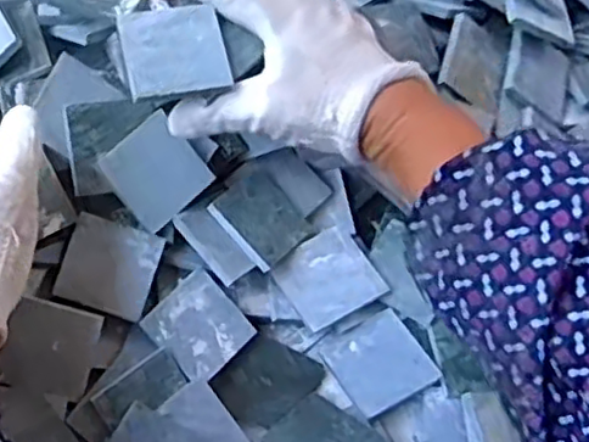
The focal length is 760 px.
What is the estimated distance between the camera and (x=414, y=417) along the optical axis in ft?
1.419

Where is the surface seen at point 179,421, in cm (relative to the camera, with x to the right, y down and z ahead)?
(-6.0, 10.5, 39.1)

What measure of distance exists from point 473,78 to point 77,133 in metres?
0.253

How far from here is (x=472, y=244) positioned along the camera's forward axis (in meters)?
0.341

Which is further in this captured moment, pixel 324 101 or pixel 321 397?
pixel 321 397

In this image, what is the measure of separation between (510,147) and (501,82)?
202mm

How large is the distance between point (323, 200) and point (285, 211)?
3.1 centimetres

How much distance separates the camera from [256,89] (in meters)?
0.390

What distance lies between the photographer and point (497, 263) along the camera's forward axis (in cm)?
33.4

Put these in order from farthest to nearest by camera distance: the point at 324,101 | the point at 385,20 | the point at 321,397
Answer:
the point at 385,20, the point at 321,397, the point at 324,101

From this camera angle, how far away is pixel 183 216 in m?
0.422

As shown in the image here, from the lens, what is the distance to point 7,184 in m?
0.335

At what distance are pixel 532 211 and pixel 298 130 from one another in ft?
0.373

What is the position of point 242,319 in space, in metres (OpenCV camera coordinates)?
(-0.029, 0.055, 0.428)

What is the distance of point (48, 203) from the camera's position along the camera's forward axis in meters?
0.400

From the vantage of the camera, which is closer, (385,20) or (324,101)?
(324,101)

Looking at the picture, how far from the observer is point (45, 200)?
1.310 feet

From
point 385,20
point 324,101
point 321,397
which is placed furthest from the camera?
point 385,20

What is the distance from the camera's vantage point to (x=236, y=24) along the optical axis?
40.5cm

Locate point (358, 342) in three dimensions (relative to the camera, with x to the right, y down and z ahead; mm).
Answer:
(35, 70, 445)

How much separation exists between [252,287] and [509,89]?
214 millimetres

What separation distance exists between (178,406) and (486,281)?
0.541ft
